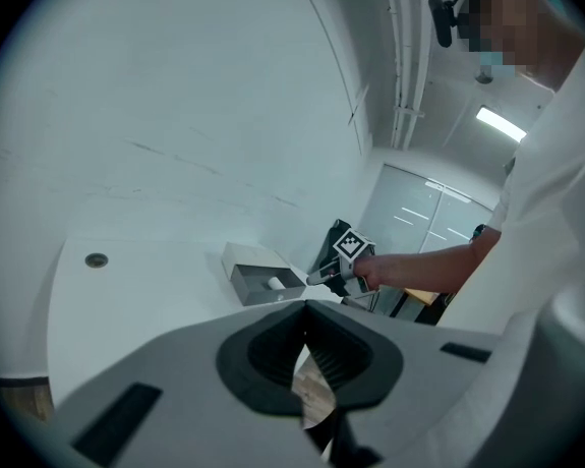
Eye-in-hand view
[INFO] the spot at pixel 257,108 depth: 51cm
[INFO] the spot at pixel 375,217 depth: 200cm
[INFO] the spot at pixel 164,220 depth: 44cm
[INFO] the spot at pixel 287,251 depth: 129cm
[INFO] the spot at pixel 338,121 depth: 96cm
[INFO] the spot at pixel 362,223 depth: 211cm
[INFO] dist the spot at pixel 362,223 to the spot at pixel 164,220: 222cm
